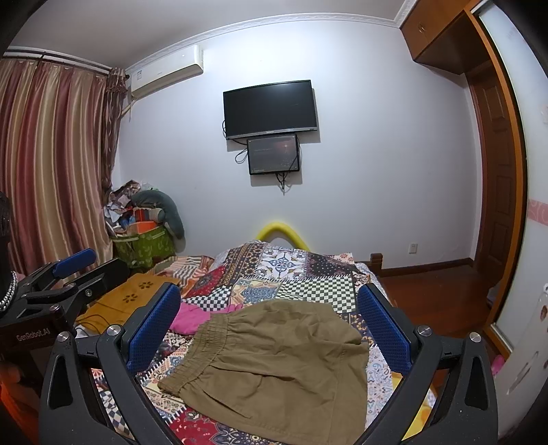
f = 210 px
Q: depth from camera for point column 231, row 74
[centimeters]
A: 148.1 centimeters
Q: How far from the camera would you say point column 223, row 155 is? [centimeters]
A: 168.4 centimeters
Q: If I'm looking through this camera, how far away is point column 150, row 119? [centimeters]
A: 169.9 centimeters
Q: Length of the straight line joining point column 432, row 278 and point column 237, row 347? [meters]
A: 1.954 meters
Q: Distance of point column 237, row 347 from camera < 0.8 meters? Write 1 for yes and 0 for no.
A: 1
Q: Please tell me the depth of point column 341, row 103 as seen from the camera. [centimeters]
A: 141.3 centimeters
